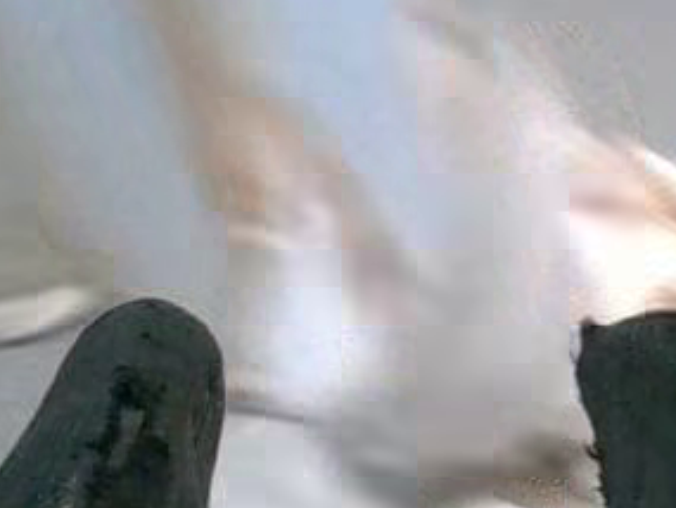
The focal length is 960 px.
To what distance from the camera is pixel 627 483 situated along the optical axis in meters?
0.088

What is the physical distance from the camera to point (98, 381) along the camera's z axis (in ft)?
0.261

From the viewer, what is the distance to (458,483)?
0.223 meters

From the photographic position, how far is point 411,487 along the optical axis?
0.227 m

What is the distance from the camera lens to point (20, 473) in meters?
0.069

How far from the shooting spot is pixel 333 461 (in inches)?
9.36

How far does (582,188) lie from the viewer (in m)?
0.290

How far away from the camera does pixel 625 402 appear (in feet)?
0.297
